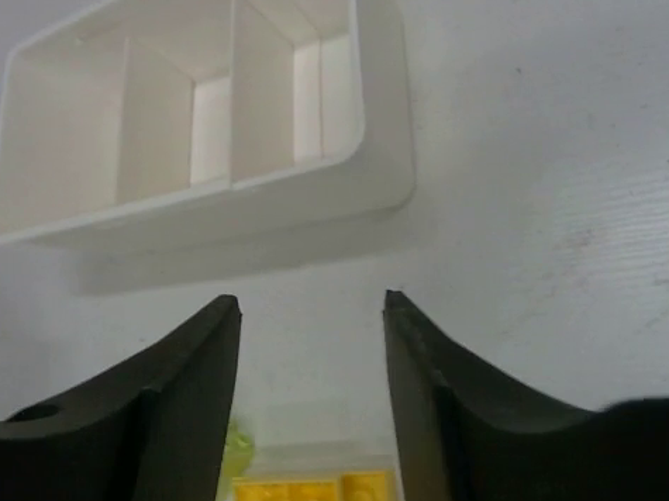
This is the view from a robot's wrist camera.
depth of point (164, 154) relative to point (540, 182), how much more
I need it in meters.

0.089m

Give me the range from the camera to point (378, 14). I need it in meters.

0.271m

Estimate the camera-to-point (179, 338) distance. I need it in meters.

0.110m

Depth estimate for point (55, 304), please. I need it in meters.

0.440m

